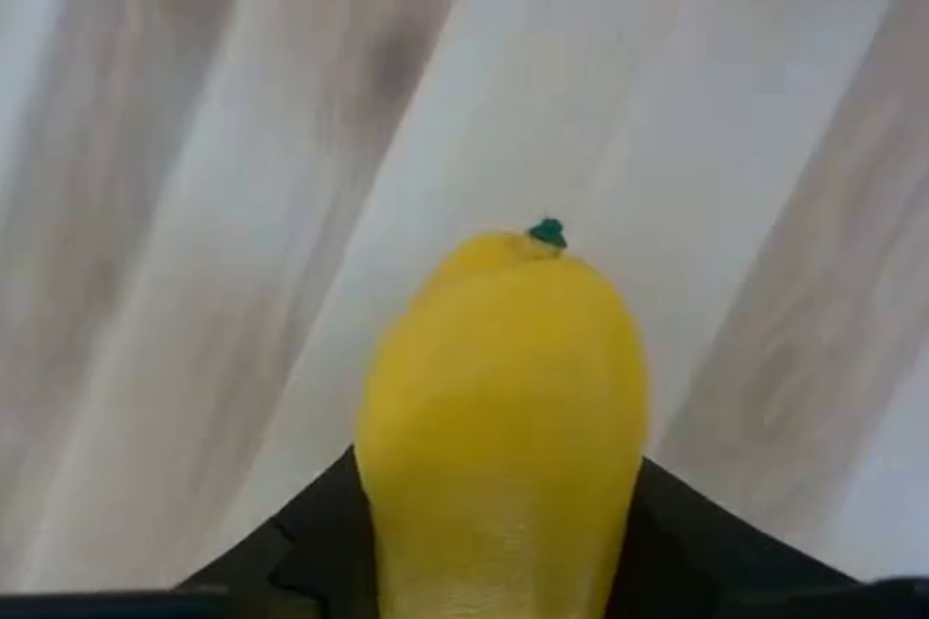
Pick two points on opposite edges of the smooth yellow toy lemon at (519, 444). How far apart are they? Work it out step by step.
True size ≈ 3.7 cm
Opposite edges: (360, 411), (636, 469)
Size in the image = √((636 - 360)² + (469 - 411)²) = 282 px
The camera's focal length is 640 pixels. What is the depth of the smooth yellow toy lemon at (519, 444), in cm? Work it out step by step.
Distance from the camera = focal length × true size / size in the image = 640 × 3.7 / 282 = 8.4 cm
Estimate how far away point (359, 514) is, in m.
0.079
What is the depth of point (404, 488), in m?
0.082
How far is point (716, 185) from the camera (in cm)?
14.7
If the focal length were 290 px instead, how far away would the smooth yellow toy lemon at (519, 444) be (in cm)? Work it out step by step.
Distance from the camera = focal length × true size / size in the image = 290 × 3.7 / 282 = 3.8 cm
